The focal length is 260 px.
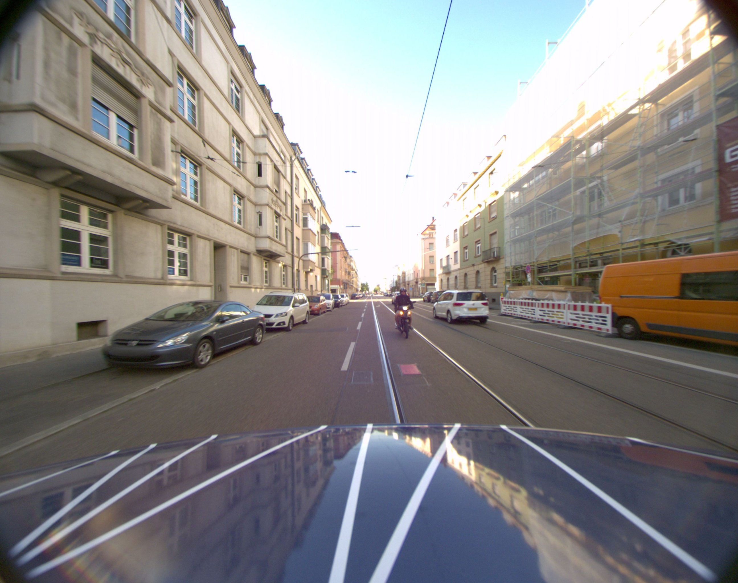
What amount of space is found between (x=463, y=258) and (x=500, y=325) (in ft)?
79.0

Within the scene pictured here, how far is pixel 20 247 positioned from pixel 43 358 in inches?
96.4

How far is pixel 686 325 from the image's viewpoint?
6.53m

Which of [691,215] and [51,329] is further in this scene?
[691,215]

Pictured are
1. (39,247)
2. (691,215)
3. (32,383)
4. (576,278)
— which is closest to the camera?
(32,383)

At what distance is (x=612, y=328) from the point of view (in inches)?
334

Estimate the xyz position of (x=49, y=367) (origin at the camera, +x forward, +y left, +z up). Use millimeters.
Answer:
(5732, 7087, -1622)

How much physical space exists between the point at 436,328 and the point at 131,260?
11.3 m

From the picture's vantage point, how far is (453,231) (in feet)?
128

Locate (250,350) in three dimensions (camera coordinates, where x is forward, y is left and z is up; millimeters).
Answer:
(8021, 3698, -1740)

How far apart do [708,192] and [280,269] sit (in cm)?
2331

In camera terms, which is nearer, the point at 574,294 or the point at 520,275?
the point at 574,294

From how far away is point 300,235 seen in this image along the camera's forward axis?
27529mm

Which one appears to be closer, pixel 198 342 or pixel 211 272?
pixel 198 342

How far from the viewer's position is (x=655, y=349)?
733cm

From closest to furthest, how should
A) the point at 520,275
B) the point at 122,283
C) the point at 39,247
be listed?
the point at 39,247 < the point at 122,283 < the point at 520,275

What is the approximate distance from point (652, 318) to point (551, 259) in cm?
902

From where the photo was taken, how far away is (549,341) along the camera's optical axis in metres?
8.46

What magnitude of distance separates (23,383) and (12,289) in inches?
84.0

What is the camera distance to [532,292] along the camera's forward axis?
1462cm

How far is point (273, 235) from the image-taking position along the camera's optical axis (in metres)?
17.7

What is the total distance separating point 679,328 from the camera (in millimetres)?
6676

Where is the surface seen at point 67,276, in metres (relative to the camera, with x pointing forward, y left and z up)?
(6.53, 7.63, 0.44)
